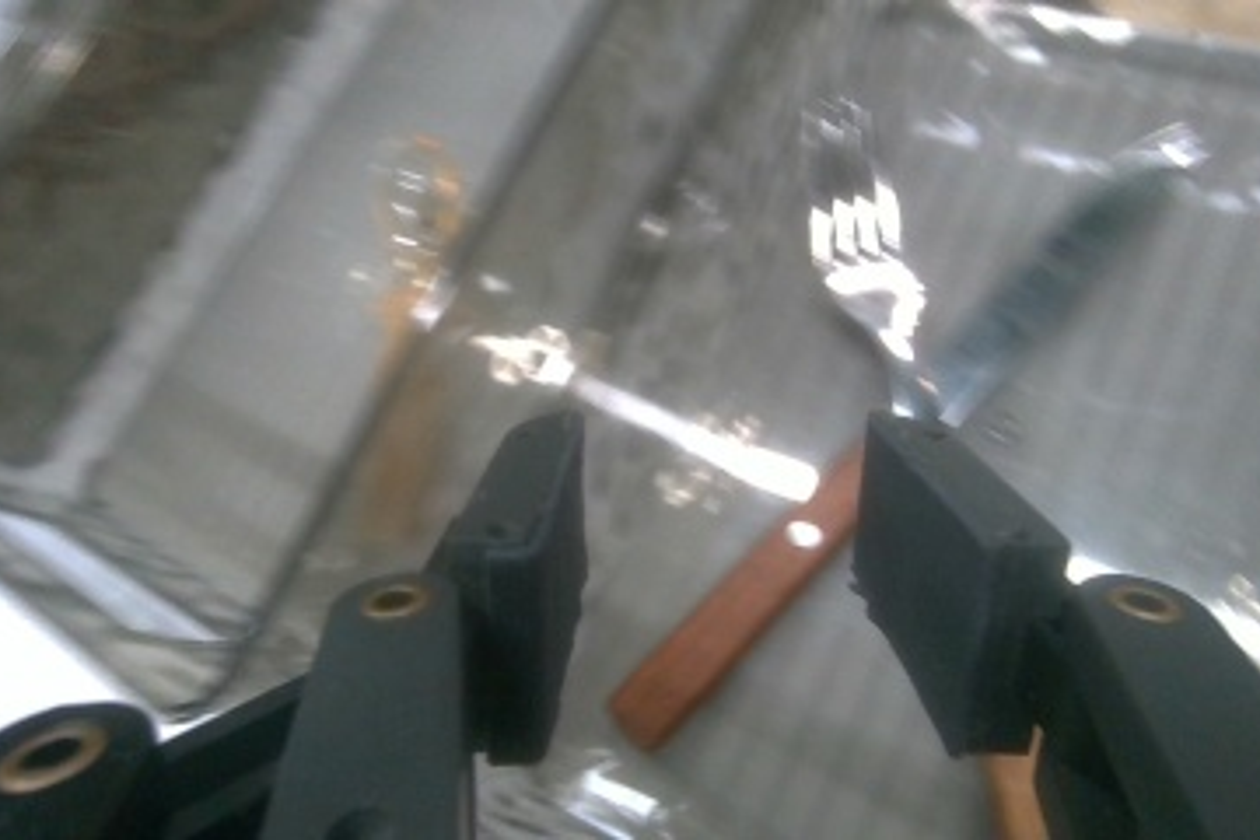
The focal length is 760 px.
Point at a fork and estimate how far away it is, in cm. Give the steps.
Position in the image: (873, 292)
Endpoints: (825, 276), (899, 255)
Span in pixels = sqrt((899 - 825)**2 + (276 - 255)**2) = 77 px
Real span ~ 2.1 cm
Distance from the camera = focal length * real span / span in pixels = 760 * 2.1 / 77 = 20.7 cm
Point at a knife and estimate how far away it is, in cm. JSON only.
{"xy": [1069, 264], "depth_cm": 19.6}
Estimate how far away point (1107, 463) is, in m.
0.18
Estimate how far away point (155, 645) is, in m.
0.15
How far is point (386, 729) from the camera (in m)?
0.06
